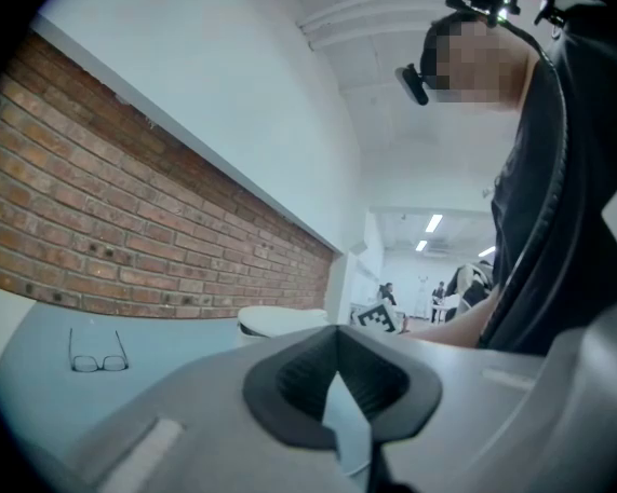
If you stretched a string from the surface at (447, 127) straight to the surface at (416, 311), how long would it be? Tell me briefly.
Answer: roughly 5.0 metres
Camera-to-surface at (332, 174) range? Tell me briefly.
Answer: Looks like 1.4 metres.
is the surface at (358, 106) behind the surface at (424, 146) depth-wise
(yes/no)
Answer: No
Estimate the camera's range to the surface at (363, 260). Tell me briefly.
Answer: It's 2.9 metres away.
